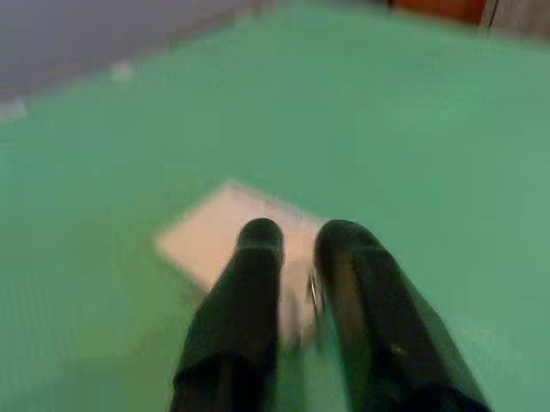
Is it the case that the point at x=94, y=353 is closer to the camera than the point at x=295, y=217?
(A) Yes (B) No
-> (A)
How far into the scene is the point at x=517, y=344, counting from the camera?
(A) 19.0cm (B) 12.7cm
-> (B)
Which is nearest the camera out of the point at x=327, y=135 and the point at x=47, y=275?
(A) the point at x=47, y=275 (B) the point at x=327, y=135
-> (A)
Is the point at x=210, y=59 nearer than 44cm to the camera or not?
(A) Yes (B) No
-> (A)
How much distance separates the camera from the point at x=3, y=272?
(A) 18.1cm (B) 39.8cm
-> (A)
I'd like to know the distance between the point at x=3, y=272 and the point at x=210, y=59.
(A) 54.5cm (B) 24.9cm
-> (B)
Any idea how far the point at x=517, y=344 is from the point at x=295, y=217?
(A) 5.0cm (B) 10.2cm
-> (B)
